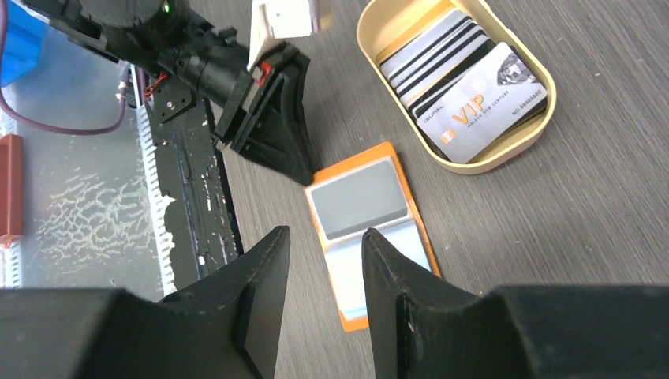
Looking at the grey VIP card at pixel x=498, y=92, how wide is it? I need it in inches. A rough figure will do.
Answer: 2 in.
Any idea how far the grey VIP card at pixel x=498, y=92 is from the card holder at pixel x=389, y=15? I need it in inches. A rough figure will do.
Answer: 5 in.
The card holder at pixel x=389, y=15 and the grey VIP card at pixel x=498, y=92: which one is nearer to the camera?
Answer: The grey VIP card.
